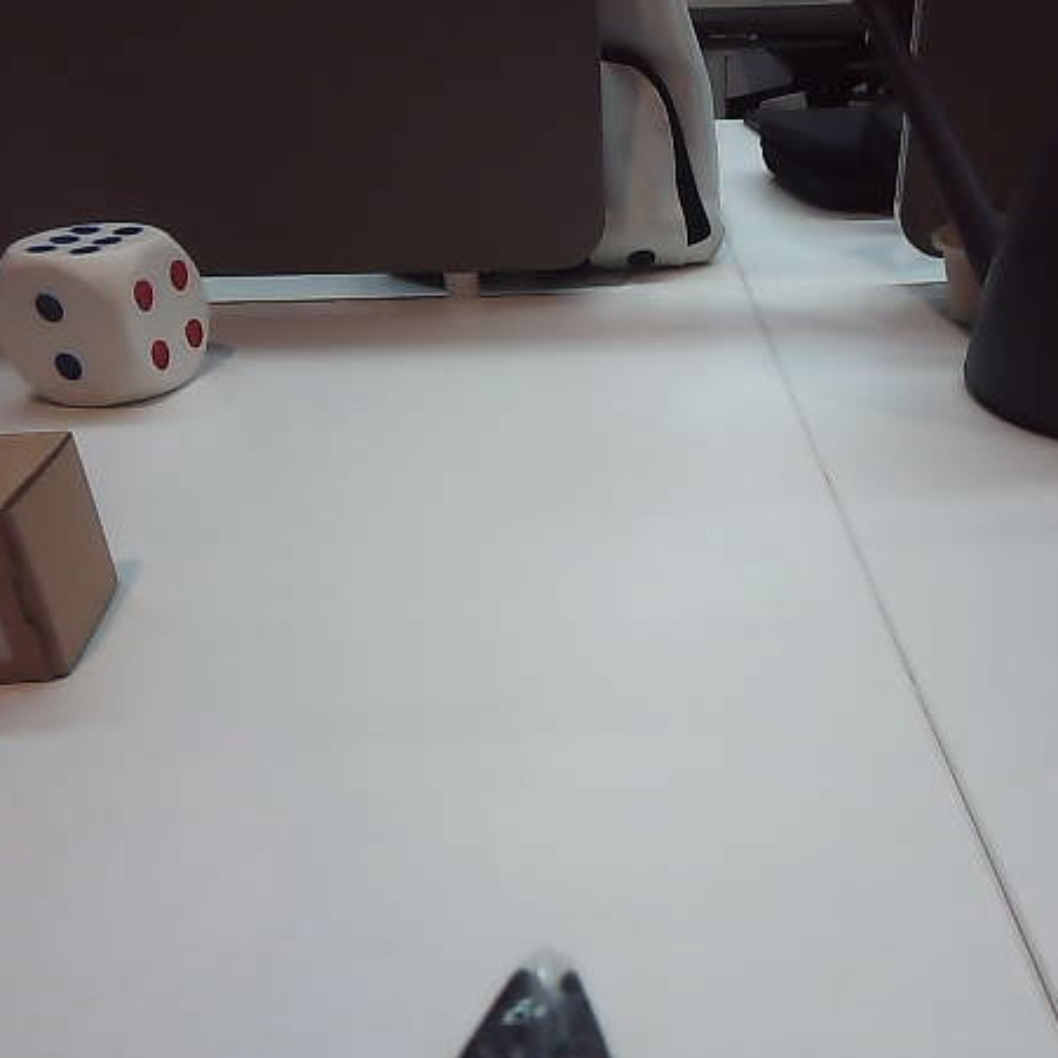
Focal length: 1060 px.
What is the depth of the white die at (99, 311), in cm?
60.1
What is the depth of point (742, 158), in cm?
116.4
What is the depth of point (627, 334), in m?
0.680
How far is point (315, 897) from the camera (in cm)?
28.8
